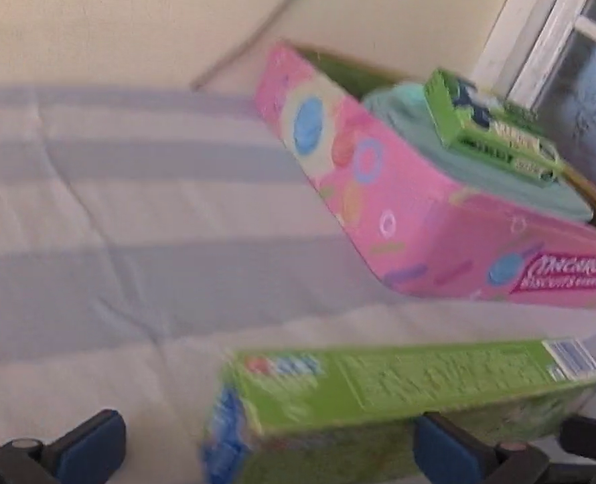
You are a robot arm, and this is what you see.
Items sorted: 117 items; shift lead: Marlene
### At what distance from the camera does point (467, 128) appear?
35.1 centimeters.

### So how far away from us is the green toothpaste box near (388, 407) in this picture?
13.3 centimeters.

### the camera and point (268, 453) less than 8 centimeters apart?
No.

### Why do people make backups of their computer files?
Backups let them recover their files if the originals are lost or damaged.

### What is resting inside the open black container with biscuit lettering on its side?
That container is pink, not black.

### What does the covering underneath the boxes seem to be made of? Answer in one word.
Fabric

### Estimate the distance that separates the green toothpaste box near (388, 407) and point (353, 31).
47.7 centimeters.

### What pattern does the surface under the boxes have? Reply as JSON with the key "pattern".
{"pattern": "stripes"}

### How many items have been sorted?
117 items

